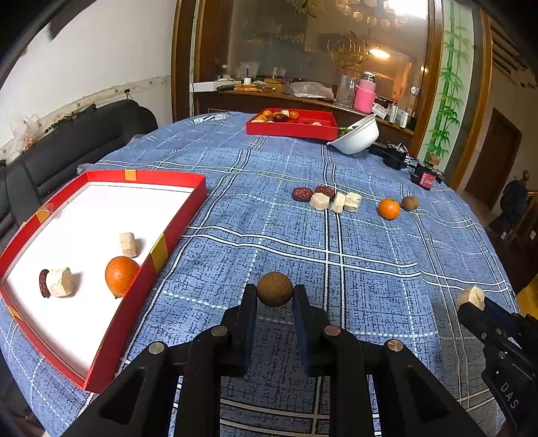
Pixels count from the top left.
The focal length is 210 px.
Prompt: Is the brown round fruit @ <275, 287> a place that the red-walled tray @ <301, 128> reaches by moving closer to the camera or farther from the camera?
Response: Closer

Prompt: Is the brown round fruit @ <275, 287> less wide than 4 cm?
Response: Yep

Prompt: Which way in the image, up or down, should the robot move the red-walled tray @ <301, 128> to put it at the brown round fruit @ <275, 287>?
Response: Down

